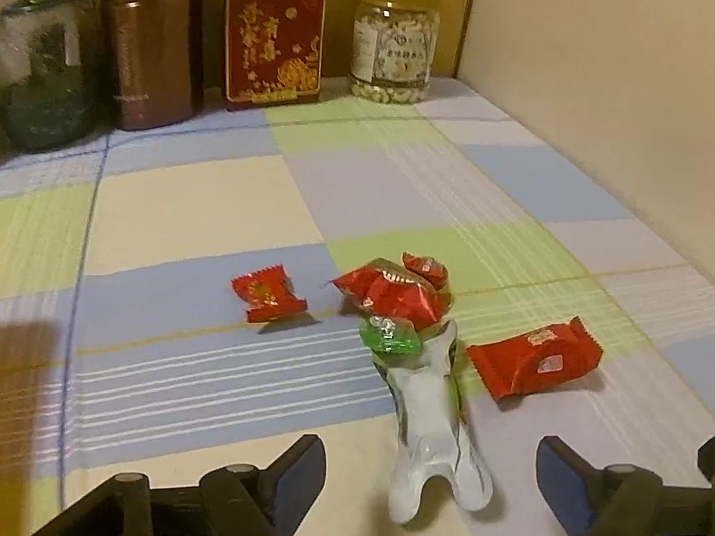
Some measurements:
Operator: Hey, which is nearer the camera, the red box or the small red candy at <270, 297>?
Robot: From the camera's viewpoint, the closer of the red box and the small red candy at <270, 297> is the small red candy.
Operator: How wide is the red packet at <550, 355> from the gripper's point of view (inches)?
Robot: Edge to edge, the red packet at <550, 355> spans 1.2 in.
Operator: Estimate depth: the red packet at <550, 355>. Answer in inches.
Robot: The camera's distance to the red packet at <550, 355> comes out to 10.2 in.
Operator: Along its longest axis, how long is the red packet at <550, 355> (inches)?
Robot: A ruler laid along the red packet at <550, 355> would read about 2.6 in.
Operator: For the log: distance between the red box at <274, 1> and the small red candy at <270, 297> (inches)?
Robot: The segment joining the red box at <274, 1> and the small red candy at <270, 297> has a length of 13.9 in.
